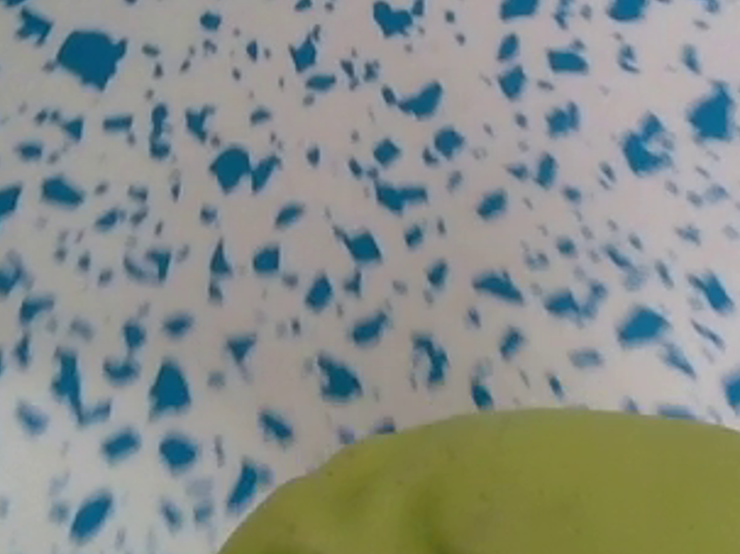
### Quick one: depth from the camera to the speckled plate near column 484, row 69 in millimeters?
129 mm

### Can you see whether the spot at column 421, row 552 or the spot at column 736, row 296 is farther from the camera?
The spot at column 736, row 296

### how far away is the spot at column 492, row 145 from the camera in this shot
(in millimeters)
129 mm

